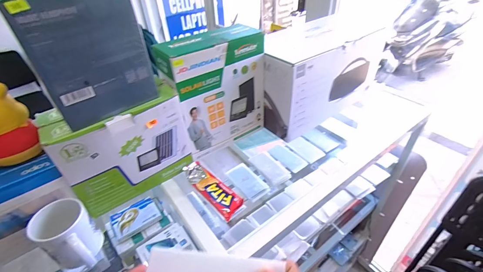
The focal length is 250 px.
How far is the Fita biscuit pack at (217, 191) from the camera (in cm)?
57.4
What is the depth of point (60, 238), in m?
0.40
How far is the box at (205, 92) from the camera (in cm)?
62.7
